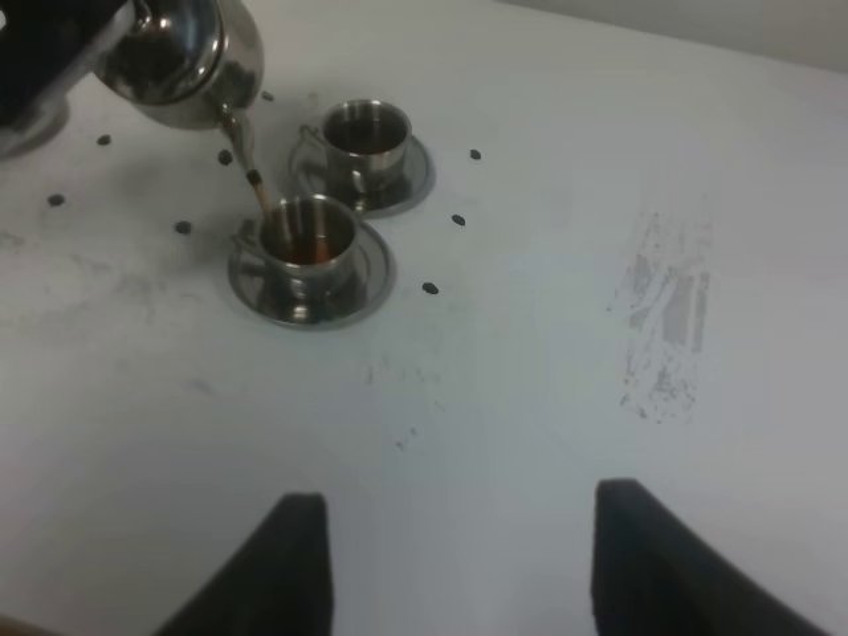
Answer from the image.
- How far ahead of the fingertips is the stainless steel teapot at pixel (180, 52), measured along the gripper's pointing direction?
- It's 275 millimetres.
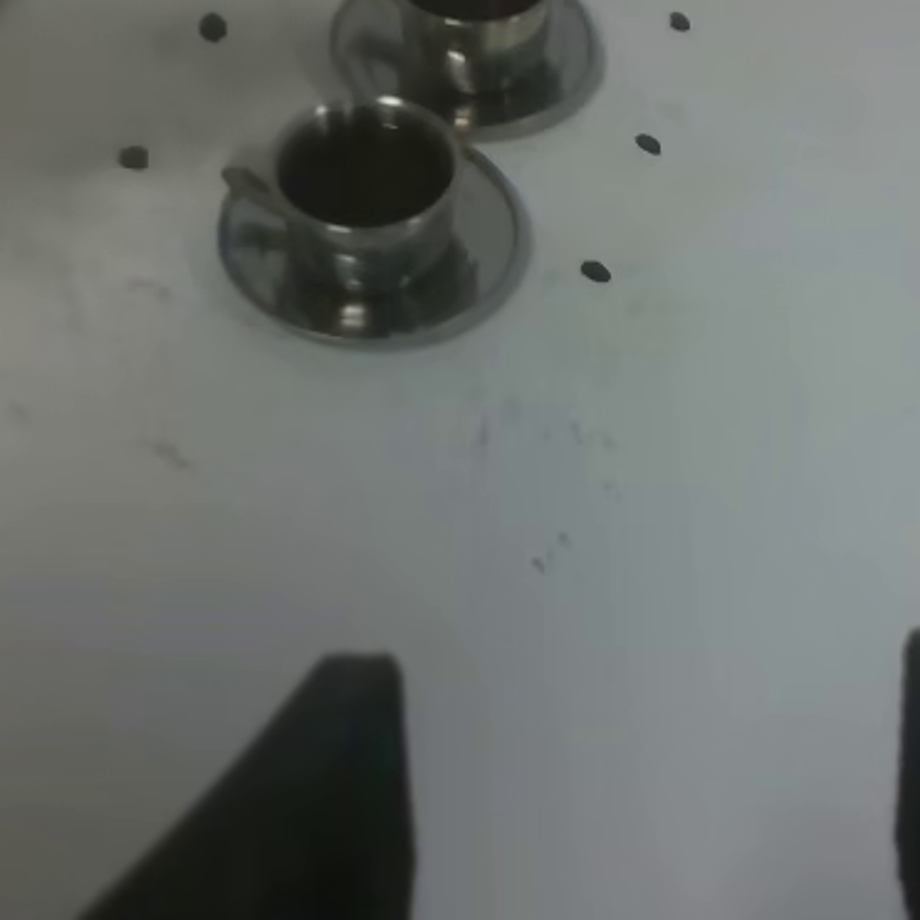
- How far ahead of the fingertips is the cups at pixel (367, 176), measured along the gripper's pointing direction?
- It's 353 millimetres.
